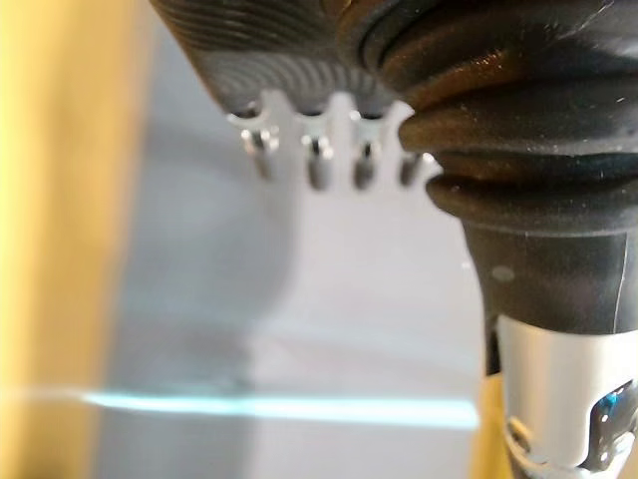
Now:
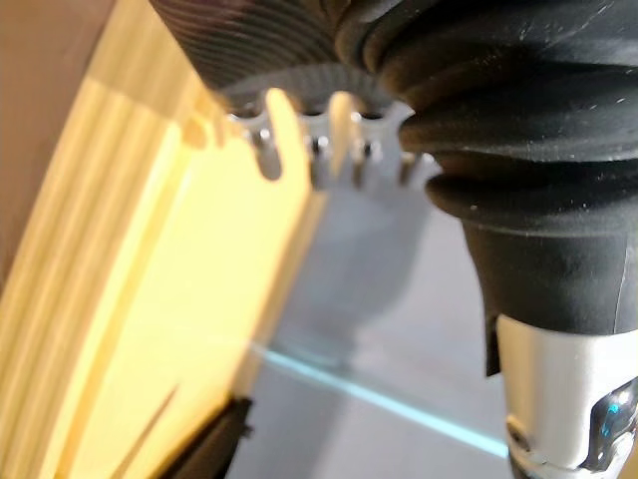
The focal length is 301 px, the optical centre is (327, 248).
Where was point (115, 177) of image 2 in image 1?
out of view
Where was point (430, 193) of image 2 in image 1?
on the gripper
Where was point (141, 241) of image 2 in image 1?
out of view
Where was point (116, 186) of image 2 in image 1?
out of view
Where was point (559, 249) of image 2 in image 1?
on the gripper
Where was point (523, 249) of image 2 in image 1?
on the gripper
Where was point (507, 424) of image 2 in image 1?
on the gripper
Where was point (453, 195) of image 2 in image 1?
on the gripper
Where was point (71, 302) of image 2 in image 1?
out of view
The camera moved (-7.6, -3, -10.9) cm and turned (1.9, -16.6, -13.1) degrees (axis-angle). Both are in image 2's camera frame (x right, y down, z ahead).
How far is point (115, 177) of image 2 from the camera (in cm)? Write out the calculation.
Match in image 1: out of view, so can't triangulate
Depth by eye: about 12.0 cm
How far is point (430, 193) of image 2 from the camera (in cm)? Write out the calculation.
Match in image 1: it moves with the camera, so can't triangulate
Depth by eye: about 7.7 cm
